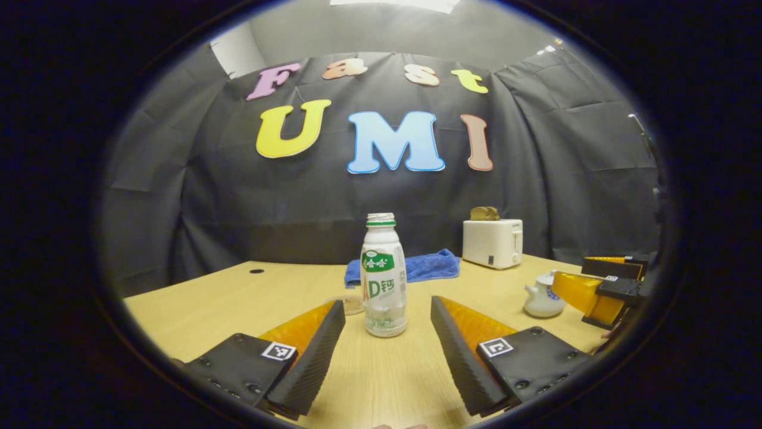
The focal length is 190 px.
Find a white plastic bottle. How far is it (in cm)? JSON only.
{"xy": [382, 257], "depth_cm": 23.7}
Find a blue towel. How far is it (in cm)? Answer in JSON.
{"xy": [437, 266], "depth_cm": 55.9}
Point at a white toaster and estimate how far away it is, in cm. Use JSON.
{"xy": [493, 237], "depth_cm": 54.1}
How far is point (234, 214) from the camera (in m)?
0.64
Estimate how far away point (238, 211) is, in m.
0.65
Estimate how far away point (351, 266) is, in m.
0.58
